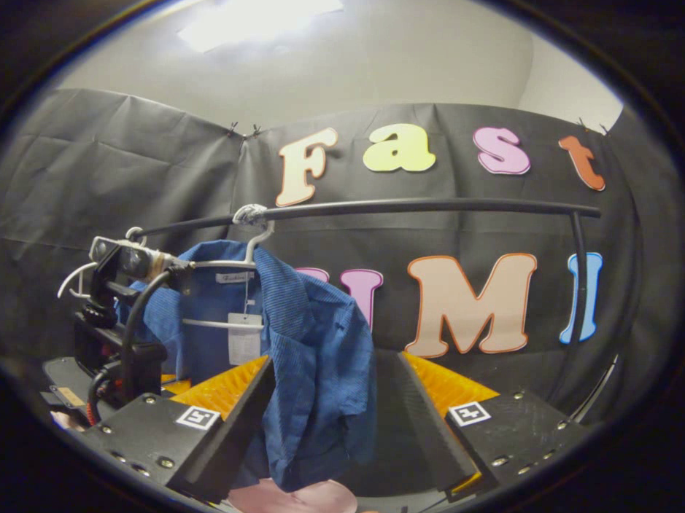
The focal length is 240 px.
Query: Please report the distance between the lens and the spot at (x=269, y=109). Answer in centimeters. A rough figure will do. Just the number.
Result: 102
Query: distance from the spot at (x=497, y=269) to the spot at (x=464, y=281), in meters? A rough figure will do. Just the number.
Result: 0.10
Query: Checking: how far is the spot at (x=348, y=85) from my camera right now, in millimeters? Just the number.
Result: 869
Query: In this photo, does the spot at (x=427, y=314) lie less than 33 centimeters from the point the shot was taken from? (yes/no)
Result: no
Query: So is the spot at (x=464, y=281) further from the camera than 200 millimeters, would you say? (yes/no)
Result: yes
